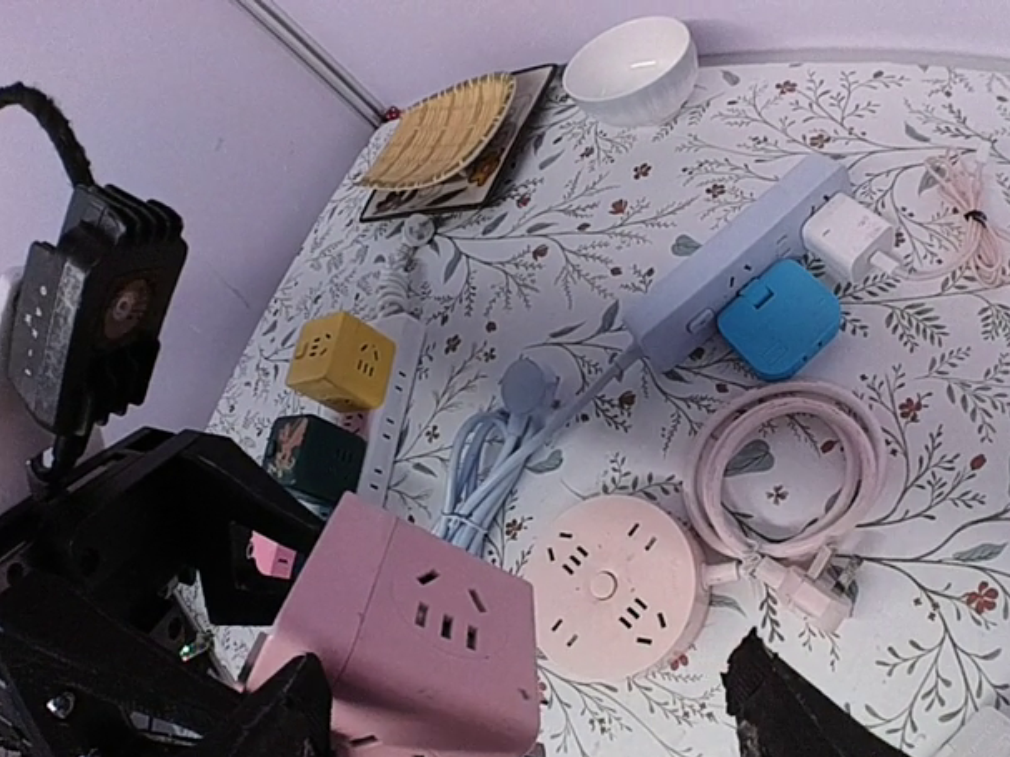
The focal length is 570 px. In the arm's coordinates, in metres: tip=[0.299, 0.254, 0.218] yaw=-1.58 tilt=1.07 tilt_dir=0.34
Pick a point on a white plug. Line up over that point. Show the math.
White plug: at (846, 233)
Going straight down, the gripper lands at: (751, 673)
Gap right in the picture ≈ 0.110 m
Gap up in the picture ≈ 0.218 m
Picture right, in the arm's axes = (cos(yaw), sin(yaw)) = (cos(-1.58), sin(-1.58)) = (-0.009, -1.000)
Picture up, in the arm's axes = (-sin(yaw), cos(yaw)) = (1.000, -0.009)
Move = gap right · picture right + gap up · picture up = 0.110 · (-0.009, -1.000) + 0.218 · (1.000, -0.009) = (0.217, -0.112) m
New position = tip + move = (0.299, 0.254) + (0.217, -0.112) = (0.516, 0.142) m
Length of the move = √(0.217² + (-0.112)²) = 0.244 m
Already lined up (within 0.02 m)? 0.244 ≥ 0.02, so no
